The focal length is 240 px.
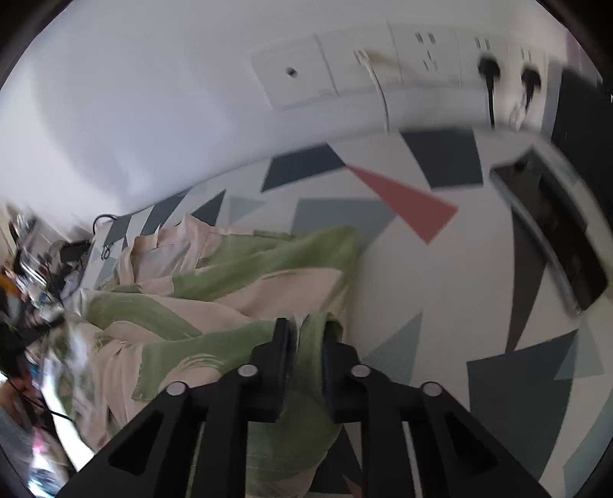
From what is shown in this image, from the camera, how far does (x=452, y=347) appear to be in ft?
0.412

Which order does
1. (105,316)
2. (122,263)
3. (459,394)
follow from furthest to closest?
1. (122,263)
2. (105,316)
3. (459,394)

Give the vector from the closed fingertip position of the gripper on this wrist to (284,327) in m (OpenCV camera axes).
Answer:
(-0.010, -0.008, -0.025)

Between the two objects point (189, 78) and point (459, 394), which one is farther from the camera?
point (189, 78)

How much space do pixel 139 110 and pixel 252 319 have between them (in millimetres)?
349

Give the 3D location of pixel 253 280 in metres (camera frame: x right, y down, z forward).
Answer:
(-0.041, 0.013, 0.189)

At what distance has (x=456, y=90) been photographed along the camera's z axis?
7.49 inches

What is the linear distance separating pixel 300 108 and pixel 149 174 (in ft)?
0.960

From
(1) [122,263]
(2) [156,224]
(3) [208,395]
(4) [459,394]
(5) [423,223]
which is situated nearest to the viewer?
(3) [208,395]

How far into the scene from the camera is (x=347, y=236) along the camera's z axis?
0.179m

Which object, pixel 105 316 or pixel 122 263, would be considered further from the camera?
pixel 122 263

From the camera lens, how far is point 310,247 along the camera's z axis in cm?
17.9

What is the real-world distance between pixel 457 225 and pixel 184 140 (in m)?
0.368

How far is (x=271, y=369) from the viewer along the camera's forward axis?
80mm

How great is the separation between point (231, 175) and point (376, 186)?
0.715ft

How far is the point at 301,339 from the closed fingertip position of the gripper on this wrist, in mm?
16

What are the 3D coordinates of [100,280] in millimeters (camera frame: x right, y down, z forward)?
(-407, 32, 344)

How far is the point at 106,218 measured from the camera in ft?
1.436

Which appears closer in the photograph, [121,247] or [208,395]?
[208,395]

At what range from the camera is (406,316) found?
148 mm

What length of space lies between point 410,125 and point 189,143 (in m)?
0.317

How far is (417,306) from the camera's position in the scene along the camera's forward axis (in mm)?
149

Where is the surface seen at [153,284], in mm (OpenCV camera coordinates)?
(-181, 24, 244)

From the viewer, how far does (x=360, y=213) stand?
0.207 metres

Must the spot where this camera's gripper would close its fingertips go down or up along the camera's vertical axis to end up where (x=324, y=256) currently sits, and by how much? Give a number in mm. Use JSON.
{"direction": "up", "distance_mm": 43}

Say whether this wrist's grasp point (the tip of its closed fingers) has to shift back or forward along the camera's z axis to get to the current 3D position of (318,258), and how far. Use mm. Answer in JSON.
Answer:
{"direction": "forward", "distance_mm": 46}

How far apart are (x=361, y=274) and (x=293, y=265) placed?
0.052 metres
